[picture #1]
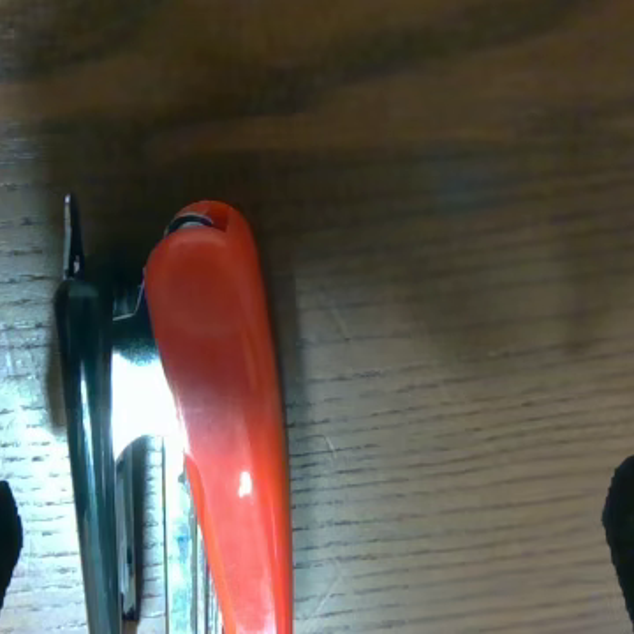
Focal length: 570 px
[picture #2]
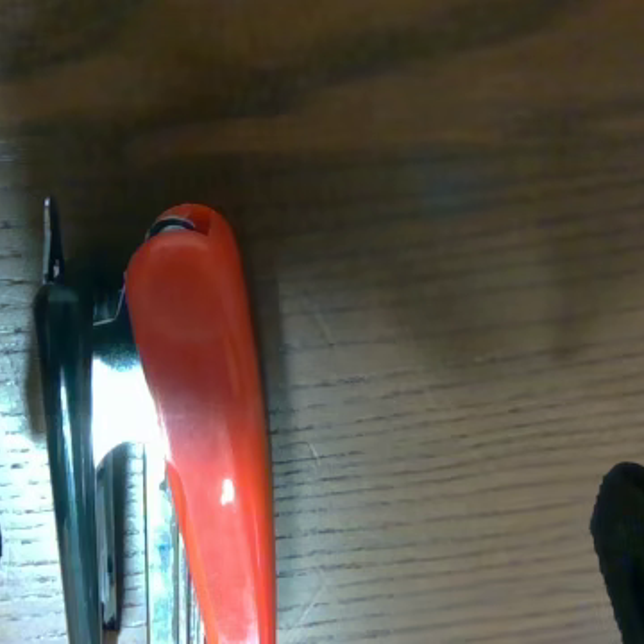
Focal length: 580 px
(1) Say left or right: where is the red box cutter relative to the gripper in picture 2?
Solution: left
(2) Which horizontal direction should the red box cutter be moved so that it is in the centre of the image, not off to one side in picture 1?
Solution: right
